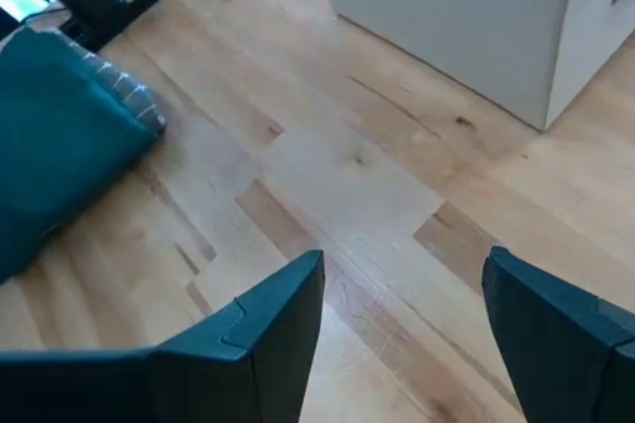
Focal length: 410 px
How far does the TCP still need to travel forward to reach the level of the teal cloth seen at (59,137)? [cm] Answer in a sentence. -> In the gripper's forward direction, the gap from the tips to the teal cloth seen at (59,137) measures 30.7 cm.
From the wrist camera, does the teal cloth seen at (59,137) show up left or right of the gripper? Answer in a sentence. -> The side of the gripper that the teal cloth seen at (59,137) is on is the left.
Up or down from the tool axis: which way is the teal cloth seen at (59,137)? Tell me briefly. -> It's down in the gripper's frame.
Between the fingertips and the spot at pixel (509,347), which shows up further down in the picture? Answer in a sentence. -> The spot at pixel (509,347) is further down in the picture.
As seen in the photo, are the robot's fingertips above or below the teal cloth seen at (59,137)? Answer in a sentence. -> The robot's fingertips appear below the teal cloth seen at (59,137) in the photo.
